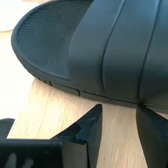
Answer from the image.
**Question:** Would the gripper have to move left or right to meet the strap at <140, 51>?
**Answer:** right

